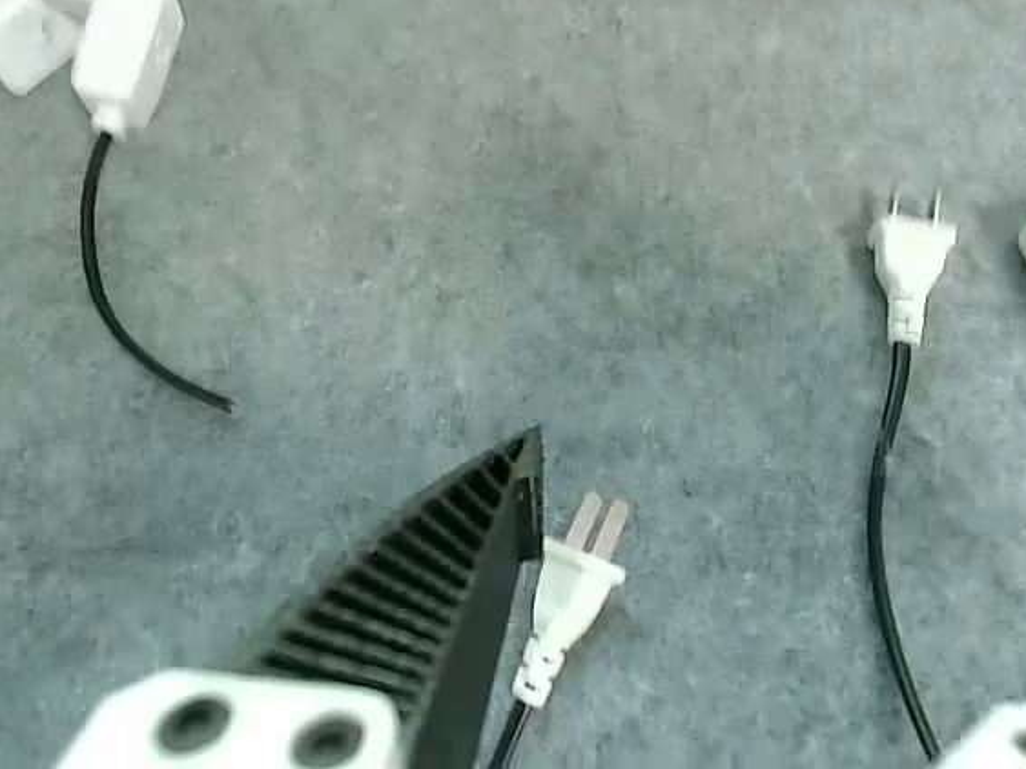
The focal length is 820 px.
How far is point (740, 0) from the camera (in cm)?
30.6
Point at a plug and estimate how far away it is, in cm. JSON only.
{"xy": [912, 248], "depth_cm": 24.6}
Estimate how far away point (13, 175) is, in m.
0.28
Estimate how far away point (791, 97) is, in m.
0.29
